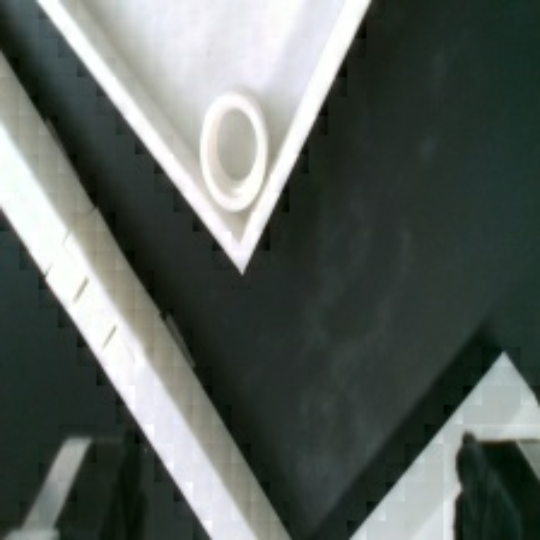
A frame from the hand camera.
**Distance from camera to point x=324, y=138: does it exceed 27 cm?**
no

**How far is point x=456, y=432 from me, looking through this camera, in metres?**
~0.231 m

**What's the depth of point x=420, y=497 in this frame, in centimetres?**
~23.1 cm

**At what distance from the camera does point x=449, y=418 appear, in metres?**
~0.242 m

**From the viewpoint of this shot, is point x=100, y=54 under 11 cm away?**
no

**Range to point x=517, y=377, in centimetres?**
~23.0 cm

